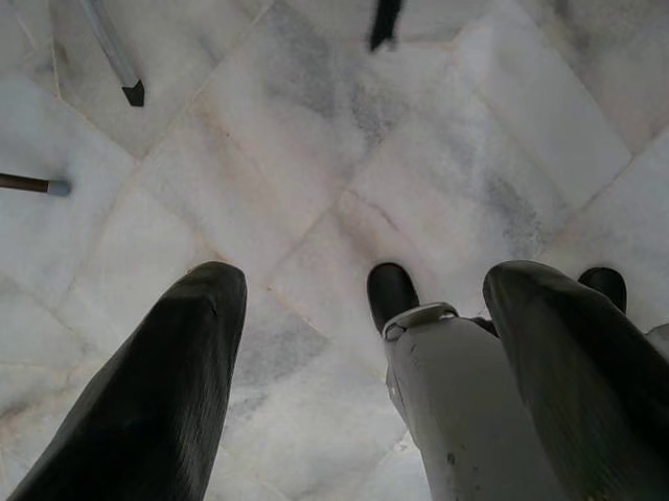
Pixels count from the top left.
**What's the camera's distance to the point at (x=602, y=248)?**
62.2 cm

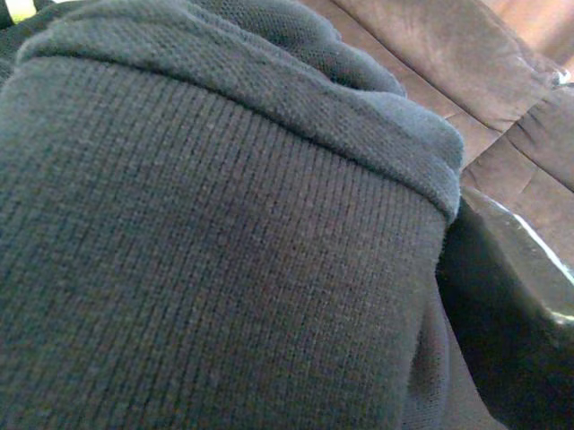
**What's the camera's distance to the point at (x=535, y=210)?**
75.4 cm

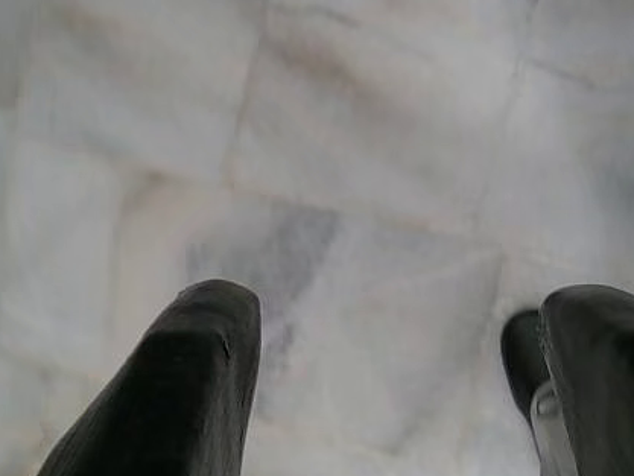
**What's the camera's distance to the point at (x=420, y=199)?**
64.9 cm

